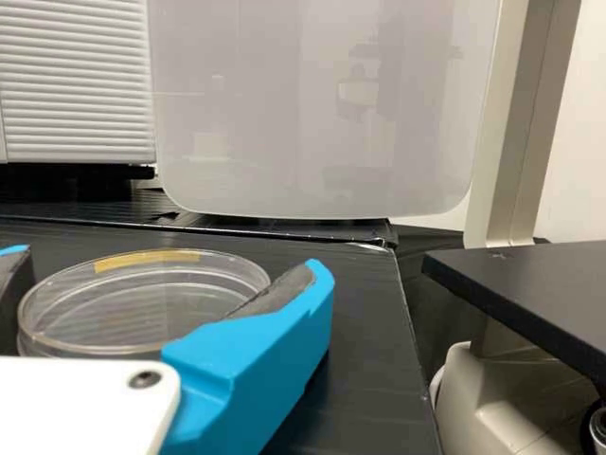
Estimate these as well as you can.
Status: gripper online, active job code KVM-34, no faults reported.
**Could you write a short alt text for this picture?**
A blue and white gripper reaches around a clear round dish on a black surface.

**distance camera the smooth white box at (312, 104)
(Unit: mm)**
Approx. 287 mm

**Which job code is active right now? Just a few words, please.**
Job code KVM-34

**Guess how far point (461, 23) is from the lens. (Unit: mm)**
Approx. 271 mm

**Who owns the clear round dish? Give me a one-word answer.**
Unknown

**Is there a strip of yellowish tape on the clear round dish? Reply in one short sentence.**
Yes, there is a yellowish strip on its rim.

